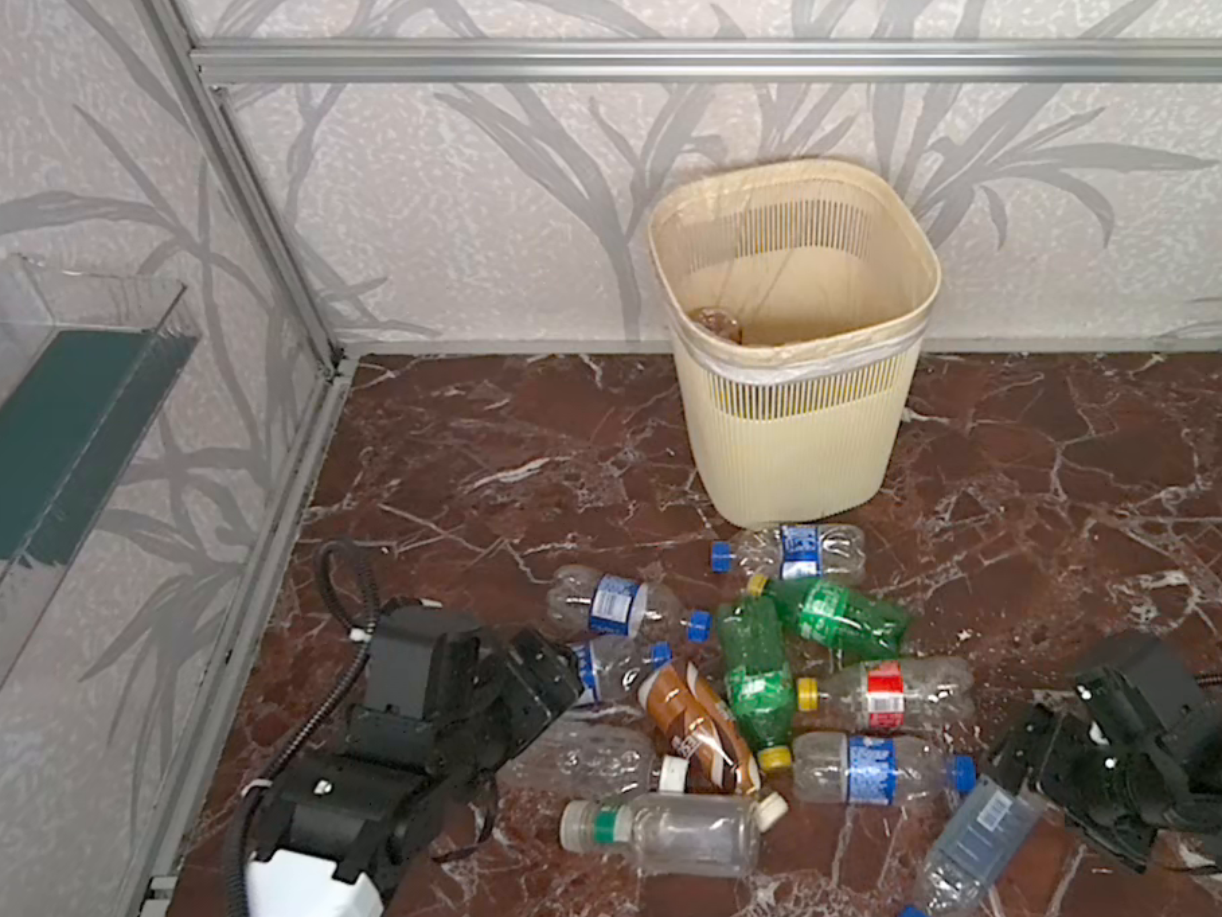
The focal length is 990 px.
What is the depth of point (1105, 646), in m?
0.662
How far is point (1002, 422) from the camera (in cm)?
117.4
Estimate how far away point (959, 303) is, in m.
1.242
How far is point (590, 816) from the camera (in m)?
0.834
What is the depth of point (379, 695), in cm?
59.1
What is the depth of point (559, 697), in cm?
72.0
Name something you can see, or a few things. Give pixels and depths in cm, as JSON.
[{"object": "cream ribbed waste bin", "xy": [800, 297], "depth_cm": 110.5}, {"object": "small bottle blue cap", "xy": [781, 551], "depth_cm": 100.9}, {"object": "brown Nescafe coffee bottle", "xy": [684, 694], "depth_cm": 88.3}]
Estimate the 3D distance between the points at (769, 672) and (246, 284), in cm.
73.4
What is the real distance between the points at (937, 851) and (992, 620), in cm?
26.6
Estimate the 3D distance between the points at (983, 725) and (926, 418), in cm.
38.4
